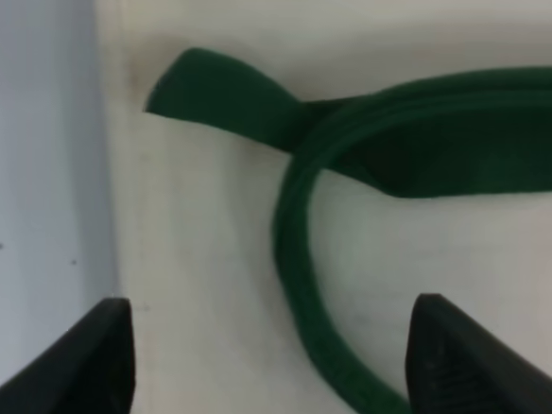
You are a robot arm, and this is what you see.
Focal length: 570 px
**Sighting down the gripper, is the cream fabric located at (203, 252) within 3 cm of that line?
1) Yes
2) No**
2) No

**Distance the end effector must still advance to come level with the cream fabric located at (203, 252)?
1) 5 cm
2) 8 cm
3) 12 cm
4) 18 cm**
3) 12 cm

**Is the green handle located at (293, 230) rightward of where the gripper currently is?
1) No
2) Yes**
2) Yes

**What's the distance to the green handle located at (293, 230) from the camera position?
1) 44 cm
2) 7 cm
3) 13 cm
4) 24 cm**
4) 24 cm

